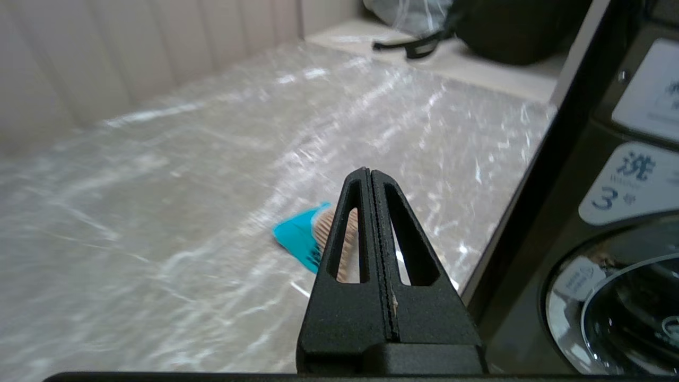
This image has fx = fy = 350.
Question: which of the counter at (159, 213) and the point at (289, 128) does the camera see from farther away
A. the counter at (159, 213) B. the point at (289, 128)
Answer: B

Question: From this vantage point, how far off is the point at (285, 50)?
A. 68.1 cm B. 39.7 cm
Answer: A

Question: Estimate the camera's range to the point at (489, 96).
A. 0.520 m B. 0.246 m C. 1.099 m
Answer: A

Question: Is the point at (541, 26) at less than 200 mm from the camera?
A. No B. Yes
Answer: A

